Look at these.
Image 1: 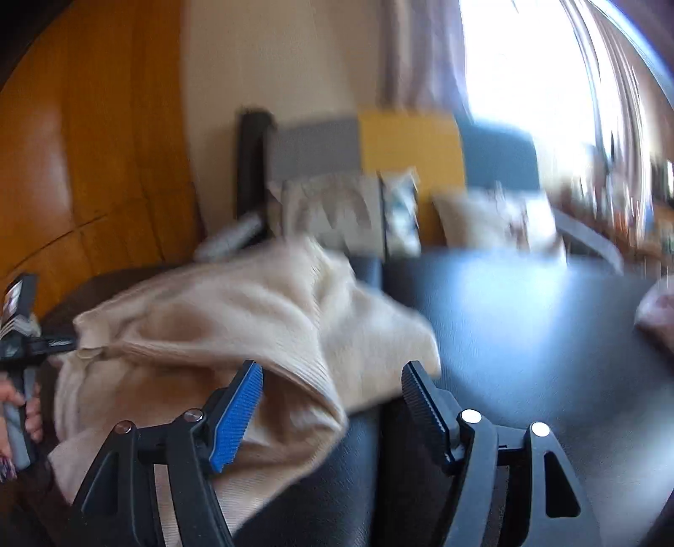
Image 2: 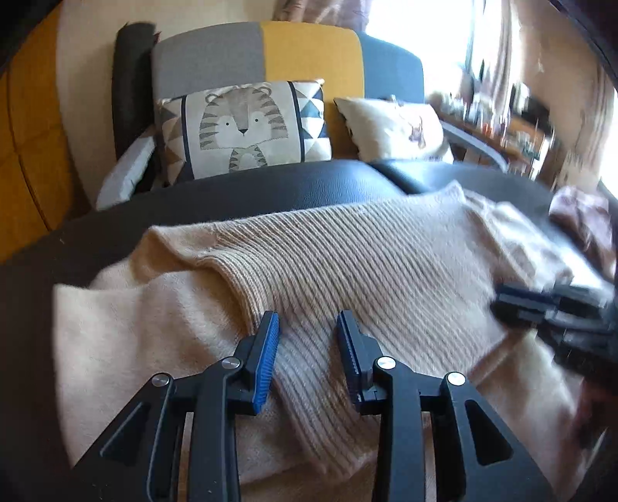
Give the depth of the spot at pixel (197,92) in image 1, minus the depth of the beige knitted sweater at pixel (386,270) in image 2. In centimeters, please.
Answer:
79.6 cm
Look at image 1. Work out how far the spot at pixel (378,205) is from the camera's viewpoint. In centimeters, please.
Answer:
about 77.8 cm
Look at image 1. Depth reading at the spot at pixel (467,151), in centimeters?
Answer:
about 77.0 cm
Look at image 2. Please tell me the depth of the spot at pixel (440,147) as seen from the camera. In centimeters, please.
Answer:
about 77.5 cm
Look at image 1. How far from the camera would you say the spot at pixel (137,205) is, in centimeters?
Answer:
about 80.6 cm
